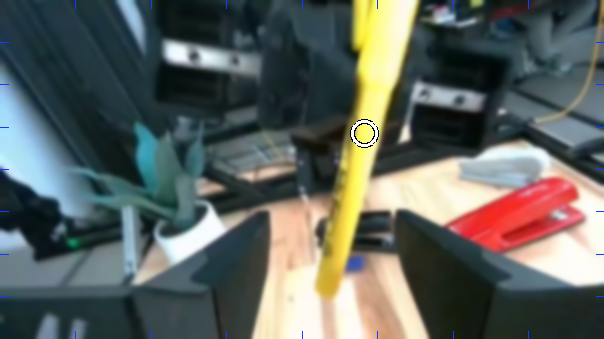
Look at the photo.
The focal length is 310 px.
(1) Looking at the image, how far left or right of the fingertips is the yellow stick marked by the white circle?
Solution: 0.7 cm right
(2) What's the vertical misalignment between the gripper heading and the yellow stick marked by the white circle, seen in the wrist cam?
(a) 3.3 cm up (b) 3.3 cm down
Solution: (a) 3.3 cm up
